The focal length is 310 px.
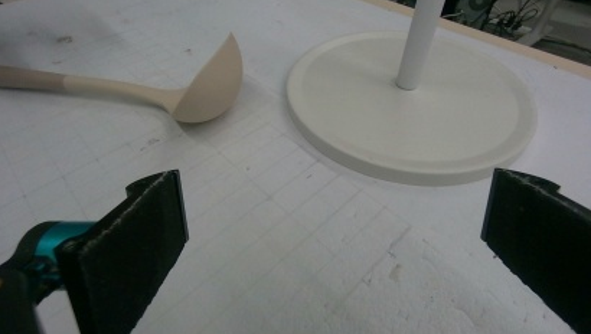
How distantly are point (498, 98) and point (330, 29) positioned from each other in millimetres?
201

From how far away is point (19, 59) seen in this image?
34.0cm

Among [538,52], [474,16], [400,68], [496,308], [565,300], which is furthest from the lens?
[474,16]

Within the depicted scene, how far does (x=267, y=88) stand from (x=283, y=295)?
0.192 meters

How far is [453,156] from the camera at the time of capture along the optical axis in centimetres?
21.6

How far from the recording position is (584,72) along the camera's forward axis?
0.992 feet

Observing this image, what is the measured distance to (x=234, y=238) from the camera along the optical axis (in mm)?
188

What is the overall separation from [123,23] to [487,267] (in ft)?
1.516

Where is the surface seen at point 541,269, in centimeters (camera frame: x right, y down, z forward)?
(5.8, 2.4, 7.3)

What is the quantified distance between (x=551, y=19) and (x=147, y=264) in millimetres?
2481

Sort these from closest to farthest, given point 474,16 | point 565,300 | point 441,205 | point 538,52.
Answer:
point 565,300, point 441,205, point 538,52, point 474,16

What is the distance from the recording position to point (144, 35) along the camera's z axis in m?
0.374

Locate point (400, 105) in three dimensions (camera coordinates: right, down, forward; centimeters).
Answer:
(8.5, -5.0, 25.4)

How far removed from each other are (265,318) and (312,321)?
0.023 m

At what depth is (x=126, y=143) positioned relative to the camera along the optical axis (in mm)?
246

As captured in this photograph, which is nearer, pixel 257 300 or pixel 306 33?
pixel 257 300

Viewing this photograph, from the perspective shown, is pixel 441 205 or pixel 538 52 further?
pixel 538 52

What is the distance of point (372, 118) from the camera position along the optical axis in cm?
24.4

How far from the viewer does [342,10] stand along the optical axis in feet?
1.338

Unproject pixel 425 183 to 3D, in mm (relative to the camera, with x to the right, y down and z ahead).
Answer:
(89, 11, 211)

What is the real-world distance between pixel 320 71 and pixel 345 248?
0.175 metres

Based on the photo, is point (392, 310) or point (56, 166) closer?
point (392, 310)

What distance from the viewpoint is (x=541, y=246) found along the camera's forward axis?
7.2 centimetres
